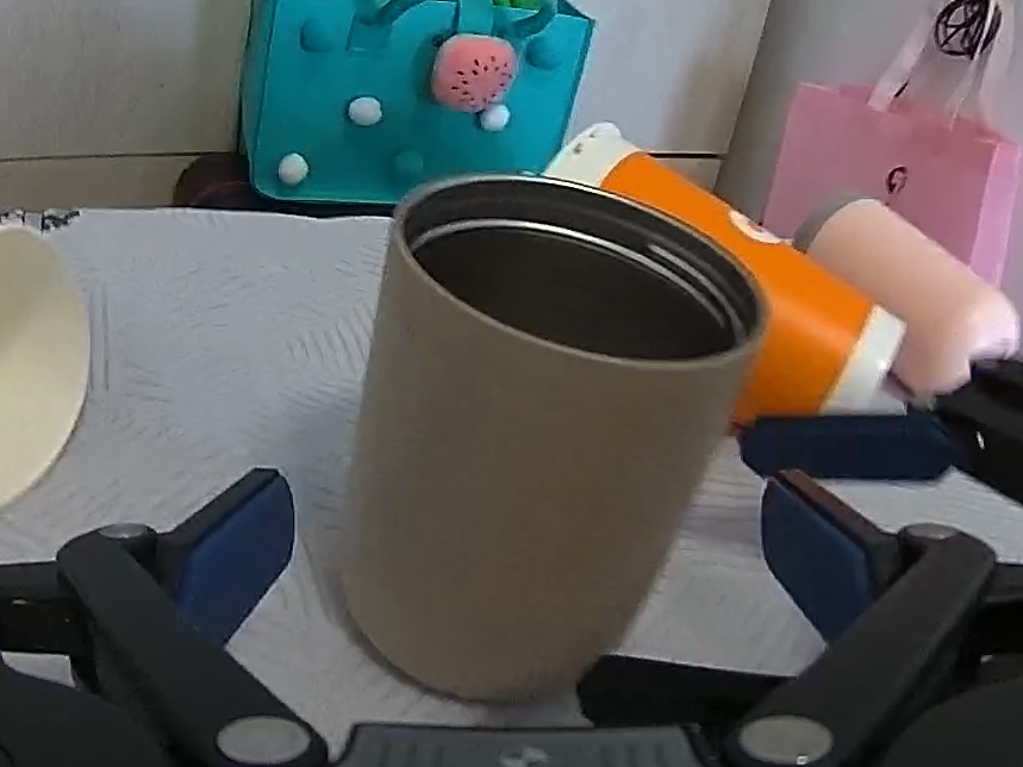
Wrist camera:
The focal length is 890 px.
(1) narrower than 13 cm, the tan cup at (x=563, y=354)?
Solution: yes
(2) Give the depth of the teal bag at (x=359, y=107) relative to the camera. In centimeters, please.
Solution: It's about 71.8 cm away.
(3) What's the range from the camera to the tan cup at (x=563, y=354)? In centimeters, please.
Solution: I'd say 13.8 cm.
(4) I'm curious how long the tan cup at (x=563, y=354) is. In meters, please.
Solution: About 0.115 m, I think.
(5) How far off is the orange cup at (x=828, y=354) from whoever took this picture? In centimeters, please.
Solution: Roughly 28.1 cm from the viewpoint.
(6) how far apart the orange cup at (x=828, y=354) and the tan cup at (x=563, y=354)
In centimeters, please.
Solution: I'd say 17.3 cm.
